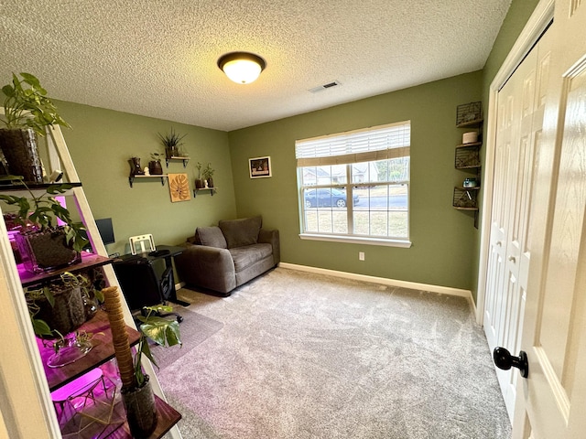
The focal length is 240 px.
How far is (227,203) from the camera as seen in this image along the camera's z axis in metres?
4.39

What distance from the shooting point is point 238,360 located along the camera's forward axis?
6.51 feet

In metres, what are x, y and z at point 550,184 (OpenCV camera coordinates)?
(0.61, -0.08, 0.57)

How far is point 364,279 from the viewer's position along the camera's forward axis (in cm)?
338

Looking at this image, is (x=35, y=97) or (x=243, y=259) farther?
(x=243, y=259)

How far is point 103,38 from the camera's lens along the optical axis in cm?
156

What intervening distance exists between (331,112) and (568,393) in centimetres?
337

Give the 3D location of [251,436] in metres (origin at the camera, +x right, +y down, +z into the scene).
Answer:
(-0.24, 1.25, 1.37)

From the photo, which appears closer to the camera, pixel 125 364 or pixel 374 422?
pixel 125 364

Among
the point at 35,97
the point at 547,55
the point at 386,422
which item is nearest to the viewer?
the point at 35,97

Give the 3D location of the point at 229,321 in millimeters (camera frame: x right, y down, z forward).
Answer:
(-689, 1105, 2574)

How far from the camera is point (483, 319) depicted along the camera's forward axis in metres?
2.15

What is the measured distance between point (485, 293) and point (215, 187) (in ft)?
12.6

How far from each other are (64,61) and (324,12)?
1.92 metres

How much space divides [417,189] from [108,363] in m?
3.13

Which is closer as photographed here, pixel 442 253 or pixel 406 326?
pixel 406 326

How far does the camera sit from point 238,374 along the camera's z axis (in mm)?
1840

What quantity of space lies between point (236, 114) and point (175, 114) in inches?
31.7

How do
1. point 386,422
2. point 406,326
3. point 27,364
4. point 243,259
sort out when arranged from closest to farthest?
point 27,364 < point 386,422 < point 406,326 < point 243,259

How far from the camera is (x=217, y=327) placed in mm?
2465

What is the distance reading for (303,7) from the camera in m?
1.41

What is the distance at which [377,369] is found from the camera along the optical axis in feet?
5.89

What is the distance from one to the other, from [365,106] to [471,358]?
283 cm
